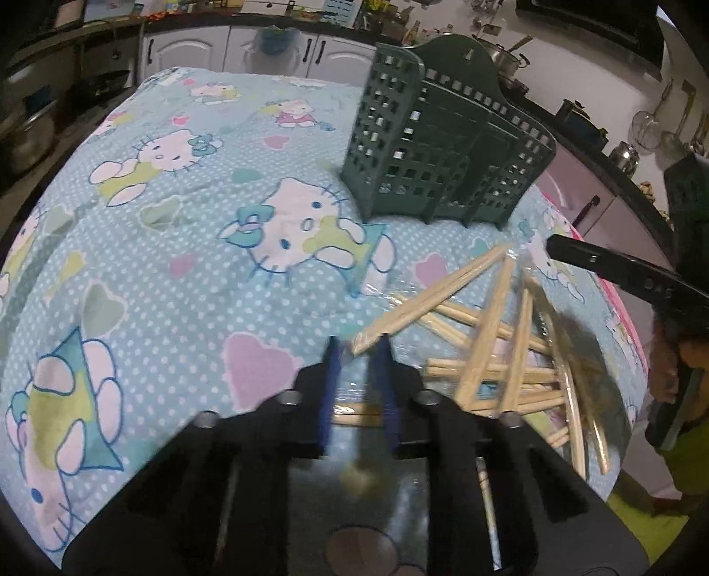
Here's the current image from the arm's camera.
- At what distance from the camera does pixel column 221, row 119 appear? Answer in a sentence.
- The depth is 0.243 m.
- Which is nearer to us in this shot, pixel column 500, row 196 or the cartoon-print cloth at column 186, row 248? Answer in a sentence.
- It's the cartoon-print cloth at column 186, row 248.
